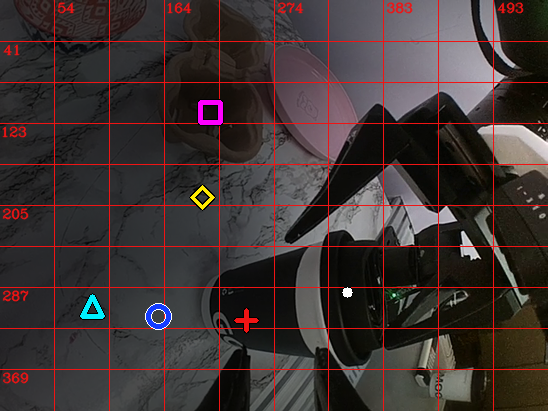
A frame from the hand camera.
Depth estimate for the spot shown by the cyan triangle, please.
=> Its depth is about 16.4 centimeters.
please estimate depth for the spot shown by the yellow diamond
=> 25.3 centimeters, roughly.
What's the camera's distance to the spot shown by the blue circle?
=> The spot shown by the blue circle sits about 19.7 centimeters away.
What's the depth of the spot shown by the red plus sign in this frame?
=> Looks like 17.6 centimeters.
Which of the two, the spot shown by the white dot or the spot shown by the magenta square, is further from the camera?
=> the spot shown by the magenta square
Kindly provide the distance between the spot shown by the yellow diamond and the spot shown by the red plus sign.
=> Close to 12.3 centimeters.
